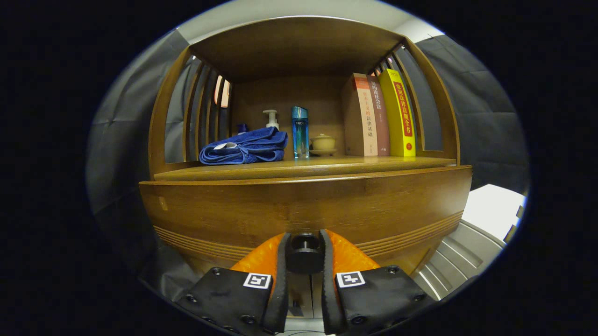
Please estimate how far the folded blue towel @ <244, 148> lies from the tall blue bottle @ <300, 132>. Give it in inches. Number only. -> 11
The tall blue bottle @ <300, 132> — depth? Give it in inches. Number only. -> 20
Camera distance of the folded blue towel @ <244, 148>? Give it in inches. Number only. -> 12
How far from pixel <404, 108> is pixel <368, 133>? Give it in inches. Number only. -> 5
